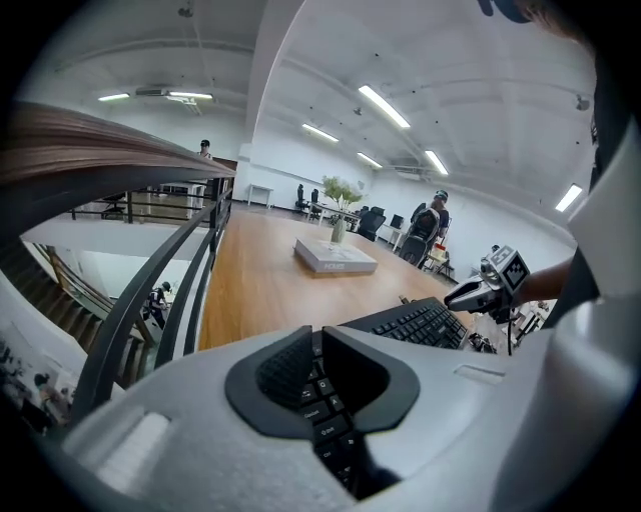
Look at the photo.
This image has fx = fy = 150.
Find the distance between the surface at x=292, y=216 and the camera. Reply in plain English. -> The surface at x=292, y=216 is at a depth of 16 feet.
Measure how far the surface at x=292, y=216 and the surface at x=219, y=156 are from each other. Reply in plain English. -> The segment joining the surface at x=292, y=216 and the surface at x=219, y=156 has a length of 11 feet.
Q: distance between the surface at x=229, y=130 and the surface at x=243, y=193? Reply in plain English. -> The surface at x=229, y=130 and the surface at x=243, y=193 are 7 feet apart.
Tell me the distance from the viewpoint to the surface at x=229, y=130. Reply in plain English. -> From the lens, the surface at x=229, y=130 is about 12 feet away.
Between the surface at x=296, y=279 and the surface at x=381, y=238, which is nearer the lens? Reply in plain English. -> Between the surface at x=381, y=238 and the surface at x=296, y=279, the one that comes first in depth is the surface at x=296, y=279.
Camera-to-surface at x=243, y=193 range? Reply in plain English. -> The estimated depth of the surface at x=243, y=193 from the camera is 16 feet.
Give an estimate of the distance between the surface at x=296, y=279 and the surface at x=381, y=238. Reply in plain English. -> Measured point to point, the surface at x=296, y=279 and the surface at x=381, y=238 are 20 feet apart.
For my depth test, please say which of the surface at x=219, y=156 and the surface at x=363, y=262 is the farther object. Reply in plain English. -> In this photo, of the surface at x=219, y=156 and the surface at x=363, y=262, the more distant one is the surface at x=219, y=156.
